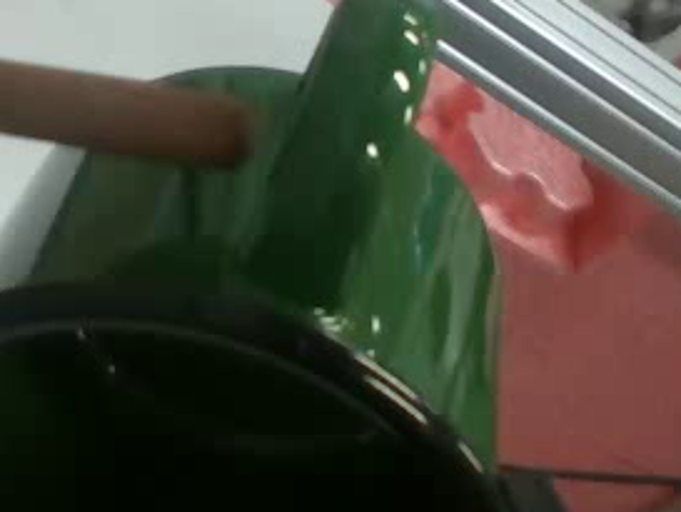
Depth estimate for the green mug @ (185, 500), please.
The depth of the green mug @ (185, 500) is 20.8 cm.
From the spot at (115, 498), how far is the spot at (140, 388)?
Measured point to point, the spot at (115, 498) and the spot at (140, 388) are 1.7 cm apart.
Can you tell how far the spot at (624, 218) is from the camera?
Looking through the camera, the spot at (624, 218) is about 112.4 cm away.
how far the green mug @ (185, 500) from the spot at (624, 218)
The spot at (624, 218) lies at a distance from the green mug @ (185, 500) of about 94.6 cm.
